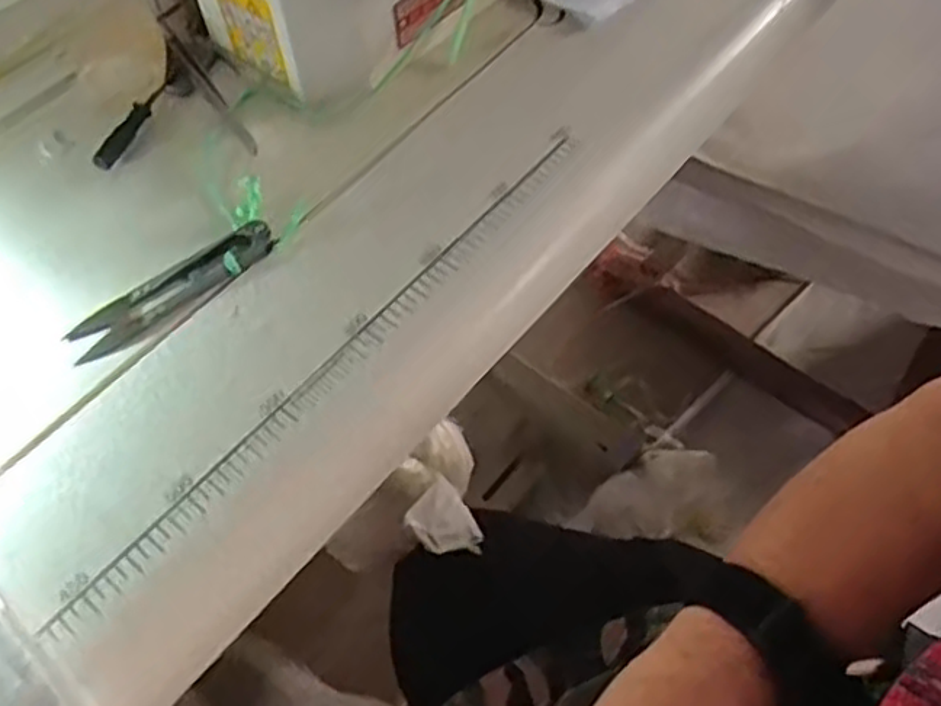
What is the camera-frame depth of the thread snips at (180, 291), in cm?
39.6
